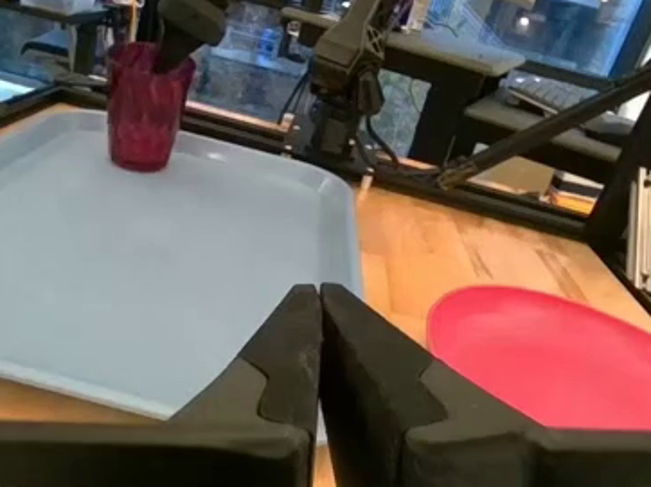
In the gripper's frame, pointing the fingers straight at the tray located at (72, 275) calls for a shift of 148 millimetres to the left and 135 millimetres down.
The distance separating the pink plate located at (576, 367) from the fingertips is 439 millimetres.
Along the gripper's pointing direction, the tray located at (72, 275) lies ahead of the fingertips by 284 millimetres.
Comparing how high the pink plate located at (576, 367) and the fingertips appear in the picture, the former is lower.
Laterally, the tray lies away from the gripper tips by 148 millimetres to the left.
